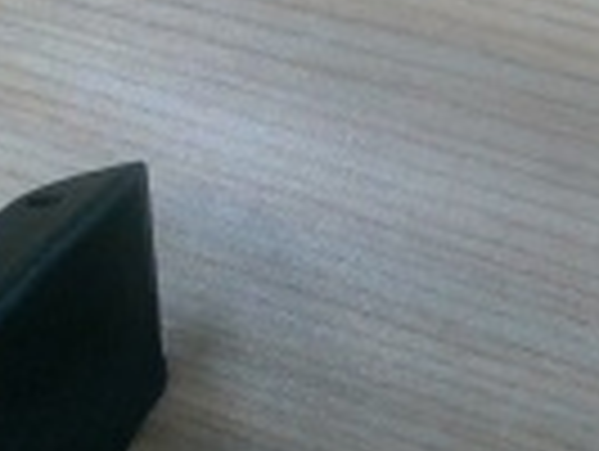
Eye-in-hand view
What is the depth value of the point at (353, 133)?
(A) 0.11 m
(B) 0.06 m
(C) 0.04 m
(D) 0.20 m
(A)

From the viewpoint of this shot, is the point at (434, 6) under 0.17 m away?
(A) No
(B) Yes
(B)

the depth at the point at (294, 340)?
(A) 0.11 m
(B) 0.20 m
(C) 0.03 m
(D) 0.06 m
(A)

